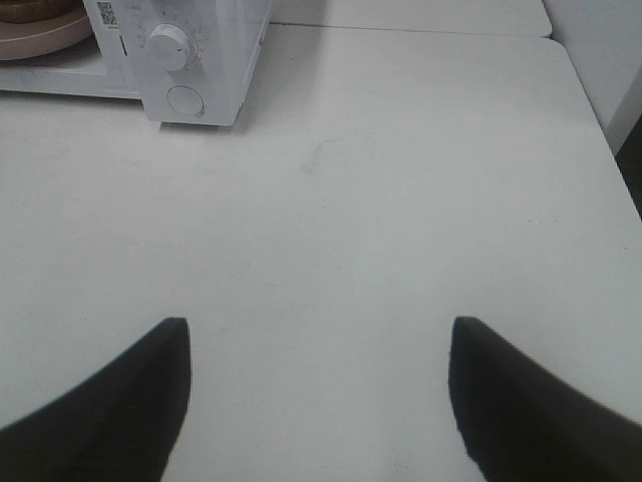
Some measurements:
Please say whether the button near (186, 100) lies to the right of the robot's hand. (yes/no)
No
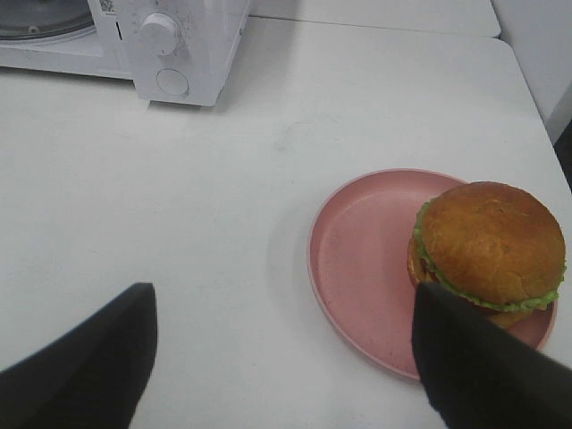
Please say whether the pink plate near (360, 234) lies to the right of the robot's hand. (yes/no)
Yes
